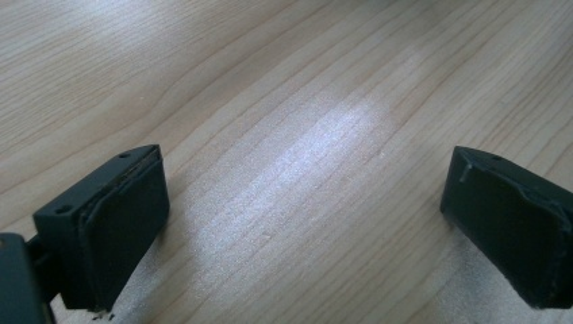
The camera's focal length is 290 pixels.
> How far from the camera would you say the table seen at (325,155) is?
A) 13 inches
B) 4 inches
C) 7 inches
B) 4 inches
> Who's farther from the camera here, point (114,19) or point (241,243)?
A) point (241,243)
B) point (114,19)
B) point (114,19)
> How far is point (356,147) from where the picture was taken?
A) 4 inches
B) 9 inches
A) 4 inches
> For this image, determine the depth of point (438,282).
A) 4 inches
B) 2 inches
A) 4 inches
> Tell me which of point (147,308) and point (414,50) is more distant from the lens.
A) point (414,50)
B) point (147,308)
A) point (414,50)
